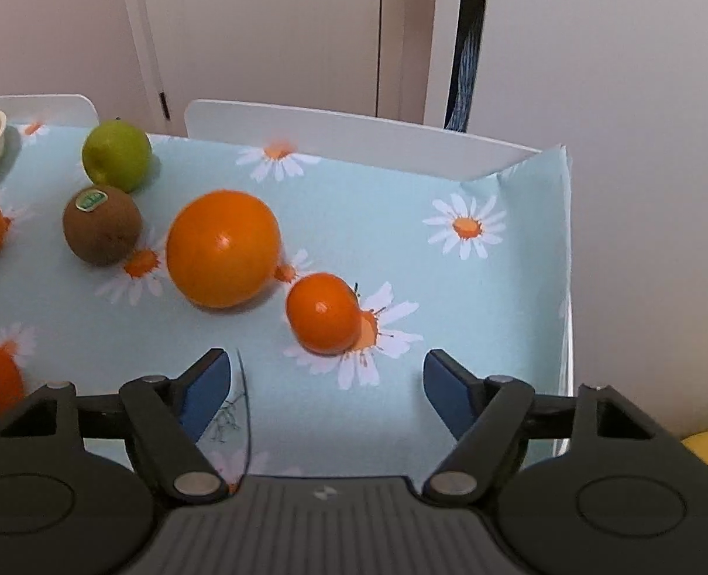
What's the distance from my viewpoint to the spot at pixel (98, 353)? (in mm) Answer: 200 mm from the camera.
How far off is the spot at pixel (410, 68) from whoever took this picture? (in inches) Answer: Its depth is about 41.8 in.
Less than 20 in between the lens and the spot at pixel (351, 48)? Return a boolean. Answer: False
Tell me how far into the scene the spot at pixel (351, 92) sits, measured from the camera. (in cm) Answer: I'd say 116.3 cm.
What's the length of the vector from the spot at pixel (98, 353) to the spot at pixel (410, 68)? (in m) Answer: My estimate is 1.102 m.
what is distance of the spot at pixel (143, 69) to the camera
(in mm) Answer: About 1227 mm.
